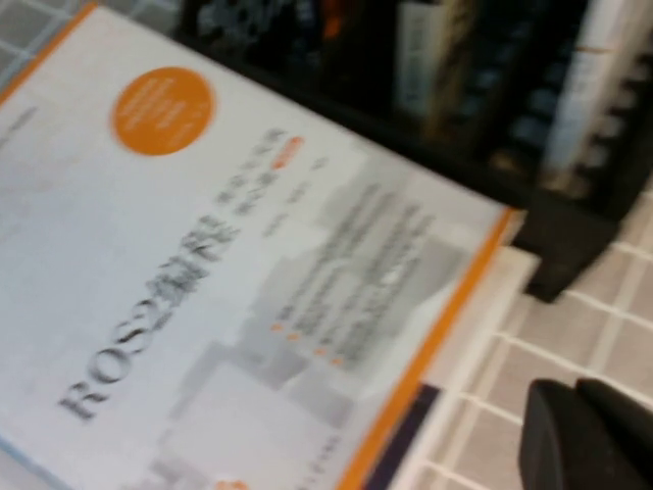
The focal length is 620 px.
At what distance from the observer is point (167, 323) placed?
0.27m

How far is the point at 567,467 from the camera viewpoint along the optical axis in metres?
0.09

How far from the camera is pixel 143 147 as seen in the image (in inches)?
11.93

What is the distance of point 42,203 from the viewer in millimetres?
294

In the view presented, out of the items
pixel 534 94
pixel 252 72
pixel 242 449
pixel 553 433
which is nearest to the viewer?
pixel 553 433

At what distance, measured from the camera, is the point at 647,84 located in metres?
0.38

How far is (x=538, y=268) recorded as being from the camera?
325mm

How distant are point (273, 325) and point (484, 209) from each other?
0.11 metres

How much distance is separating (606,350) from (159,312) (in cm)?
24.0

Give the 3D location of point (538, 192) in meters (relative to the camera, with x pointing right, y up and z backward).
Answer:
(0.095, 0.029, -0.276)

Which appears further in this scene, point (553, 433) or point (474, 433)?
point (474, 433)

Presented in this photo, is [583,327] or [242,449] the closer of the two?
[242,449]

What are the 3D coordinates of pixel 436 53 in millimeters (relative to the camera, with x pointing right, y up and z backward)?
(57, 104, -316)

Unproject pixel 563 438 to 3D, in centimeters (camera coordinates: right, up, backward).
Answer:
(3.5, -2.7, -9.2)

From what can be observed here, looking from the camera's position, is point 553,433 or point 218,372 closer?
point 553,433

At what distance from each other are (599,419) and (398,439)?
0.20 metres

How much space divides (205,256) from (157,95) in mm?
93

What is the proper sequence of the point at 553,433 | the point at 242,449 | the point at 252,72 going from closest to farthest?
the point at 553,433
the point at 242,449
the point at 252,72

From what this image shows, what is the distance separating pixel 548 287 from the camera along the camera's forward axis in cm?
33.7

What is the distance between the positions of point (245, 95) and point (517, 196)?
141mm

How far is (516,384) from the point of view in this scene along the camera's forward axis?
33.7cm

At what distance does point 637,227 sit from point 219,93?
0.830 ft

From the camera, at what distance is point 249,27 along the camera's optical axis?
0.37m
